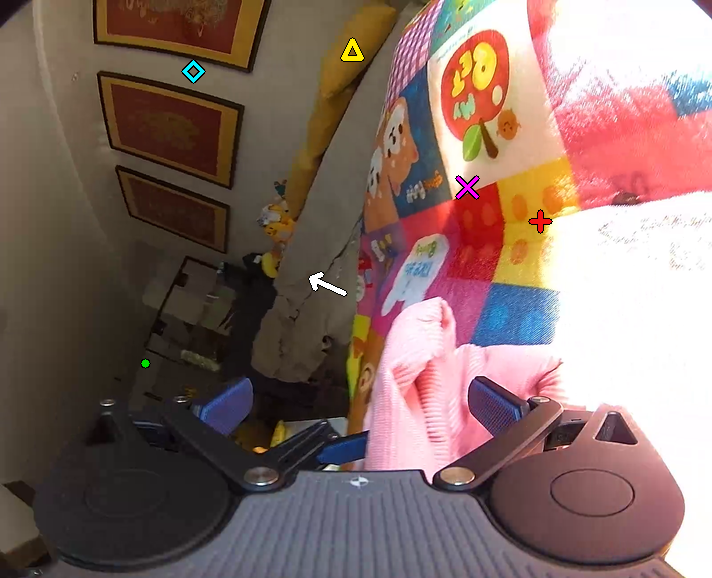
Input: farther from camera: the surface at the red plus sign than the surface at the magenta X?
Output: no
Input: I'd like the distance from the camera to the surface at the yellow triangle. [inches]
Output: about 33.6 inches
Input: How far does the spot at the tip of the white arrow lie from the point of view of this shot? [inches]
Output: about 84.0 inches
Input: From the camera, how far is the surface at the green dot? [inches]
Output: about 149.0 inches
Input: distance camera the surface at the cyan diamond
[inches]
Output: about 46.5 inches
